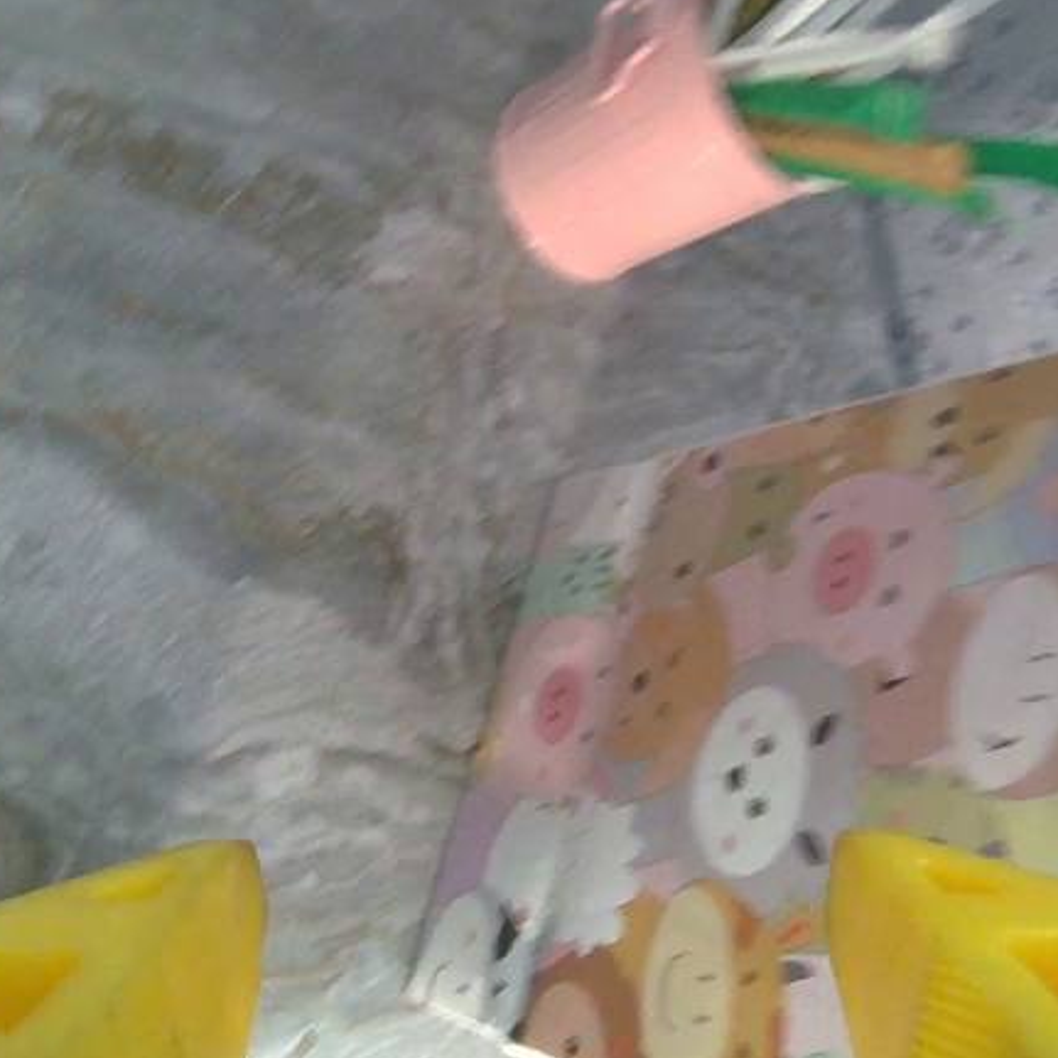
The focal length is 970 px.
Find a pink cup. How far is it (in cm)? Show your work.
Pixel: (627, 158)
Endpoints: (594, 36), (674, 248)
Size in pixels = sqrt((674 - 594)**2 + (248 - 36)**2) = 227 px
Actual size ~ 8.8 cm
Distance = focal length * actual size / size in pixels = 970 * 8.8 / 227 = 37.6 cm
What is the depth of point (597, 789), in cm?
31.2
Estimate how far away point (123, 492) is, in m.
0.300
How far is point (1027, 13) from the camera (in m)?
0.595
